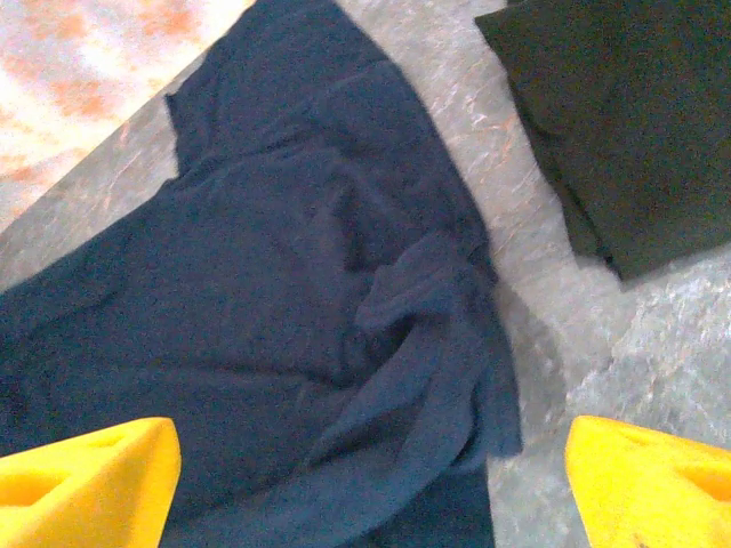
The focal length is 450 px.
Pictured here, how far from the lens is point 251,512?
10.52 inches

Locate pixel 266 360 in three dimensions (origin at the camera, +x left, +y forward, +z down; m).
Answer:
(0.075, 0.324, 0.065)

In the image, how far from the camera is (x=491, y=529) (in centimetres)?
23.0

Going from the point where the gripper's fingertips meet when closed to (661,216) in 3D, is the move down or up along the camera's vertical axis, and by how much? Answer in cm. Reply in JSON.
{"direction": "up", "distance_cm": 5.9}

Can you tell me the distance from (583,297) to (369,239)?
0.137 m

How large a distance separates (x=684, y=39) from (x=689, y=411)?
168 mm

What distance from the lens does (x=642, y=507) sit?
2.71 inches

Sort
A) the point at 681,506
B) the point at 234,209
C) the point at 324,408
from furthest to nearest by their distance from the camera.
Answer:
the point at 234,209 → the point at 324,408 → the point at 681,506

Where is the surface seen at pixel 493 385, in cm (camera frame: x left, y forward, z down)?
(-5.7, 20.6, 5.3)

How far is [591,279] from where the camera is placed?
233mm

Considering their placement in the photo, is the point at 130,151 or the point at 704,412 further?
the point at 130,151

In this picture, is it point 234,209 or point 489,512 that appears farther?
point 234,209

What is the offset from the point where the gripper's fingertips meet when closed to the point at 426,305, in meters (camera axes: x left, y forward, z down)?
(-0.028, 0.132, -0.017)

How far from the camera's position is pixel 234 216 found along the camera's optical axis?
37.1 cm

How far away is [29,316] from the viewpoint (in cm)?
44.1

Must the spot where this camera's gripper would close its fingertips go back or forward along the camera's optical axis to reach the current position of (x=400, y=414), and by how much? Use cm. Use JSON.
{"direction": "forward", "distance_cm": 15.0}

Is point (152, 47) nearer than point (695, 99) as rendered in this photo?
No

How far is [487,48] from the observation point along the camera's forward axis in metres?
0.292

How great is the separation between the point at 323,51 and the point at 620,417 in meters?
0.333

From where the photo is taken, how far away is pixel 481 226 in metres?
0.267

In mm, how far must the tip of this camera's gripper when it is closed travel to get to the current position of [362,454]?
162

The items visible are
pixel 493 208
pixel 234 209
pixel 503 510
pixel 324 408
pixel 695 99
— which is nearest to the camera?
pixel 695 99

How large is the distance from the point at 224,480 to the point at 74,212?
0.368 metres

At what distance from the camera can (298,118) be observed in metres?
0.362

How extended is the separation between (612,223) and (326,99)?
0.772 ft

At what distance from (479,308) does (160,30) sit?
431mm

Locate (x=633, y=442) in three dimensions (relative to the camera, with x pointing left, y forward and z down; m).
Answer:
(-0.046, 0.077, 0.030)
